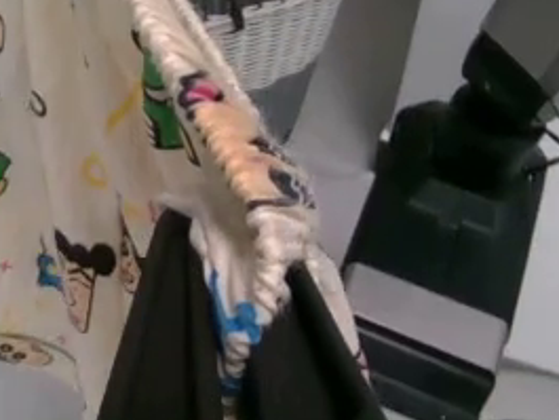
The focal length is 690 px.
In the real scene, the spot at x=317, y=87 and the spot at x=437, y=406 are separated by 37 inches, point to point.
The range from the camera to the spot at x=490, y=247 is 26 inches.
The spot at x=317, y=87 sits 58 inches from the camera.
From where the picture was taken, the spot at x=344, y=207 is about 51 inches away.
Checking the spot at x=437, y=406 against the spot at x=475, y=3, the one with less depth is the spot at x=437, y=406.
